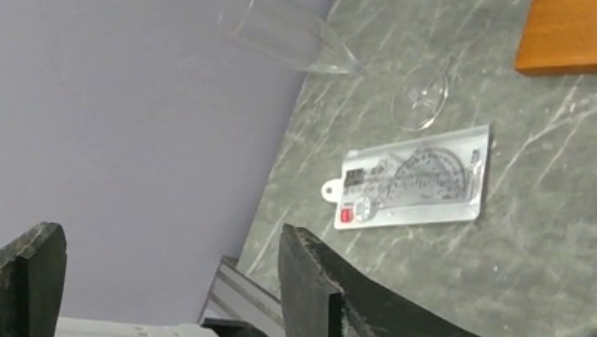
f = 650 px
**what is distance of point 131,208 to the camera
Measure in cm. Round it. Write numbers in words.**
seventy-five centimetres

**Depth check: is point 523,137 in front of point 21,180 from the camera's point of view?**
yes

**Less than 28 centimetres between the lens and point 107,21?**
no

